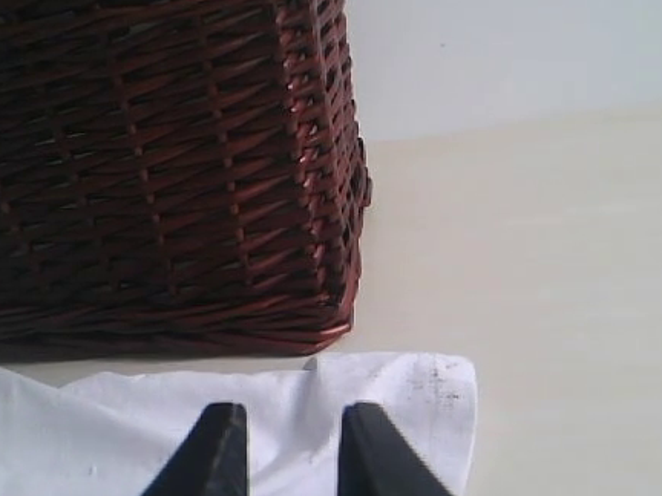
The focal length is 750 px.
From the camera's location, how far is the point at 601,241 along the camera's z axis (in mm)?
484

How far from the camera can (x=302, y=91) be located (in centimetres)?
36.3

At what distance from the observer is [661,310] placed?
0.42 meters

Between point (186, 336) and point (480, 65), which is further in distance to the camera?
point (480, 65)

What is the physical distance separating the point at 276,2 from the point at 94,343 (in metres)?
0.23

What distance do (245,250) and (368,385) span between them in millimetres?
96

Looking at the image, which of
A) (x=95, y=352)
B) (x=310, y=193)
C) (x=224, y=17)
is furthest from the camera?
(x=95, y=352)

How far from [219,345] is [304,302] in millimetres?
57

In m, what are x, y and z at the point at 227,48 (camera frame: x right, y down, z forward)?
(-0.047, -0.092, 0.345)

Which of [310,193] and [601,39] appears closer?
[310,193]

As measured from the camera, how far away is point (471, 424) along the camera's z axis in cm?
36.1

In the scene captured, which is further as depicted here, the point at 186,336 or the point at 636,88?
the point at 636,88

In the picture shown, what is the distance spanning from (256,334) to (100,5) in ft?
0.64

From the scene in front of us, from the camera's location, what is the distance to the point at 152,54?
34.6 centimetres

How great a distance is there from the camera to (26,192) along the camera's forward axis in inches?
15.42

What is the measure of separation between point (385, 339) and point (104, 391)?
0.16m

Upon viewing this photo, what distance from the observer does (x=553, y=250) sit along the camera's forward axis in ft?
1.58

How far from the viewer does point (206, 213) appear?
39.1 cm

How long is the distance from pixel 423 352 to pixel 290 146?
134mm

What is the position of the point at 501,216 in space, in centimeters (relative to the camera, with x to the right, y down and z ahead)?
(11.6, -2.2, 52.4)

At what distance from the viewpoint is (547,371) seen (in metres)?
0.39

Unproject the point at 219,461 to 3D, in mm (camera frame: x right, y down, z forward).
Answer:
(-14, 27, 94)

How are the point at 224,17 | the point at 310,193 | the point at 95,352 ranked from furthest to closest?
the point at 95,352, the point at 310,193, the point at 224,17
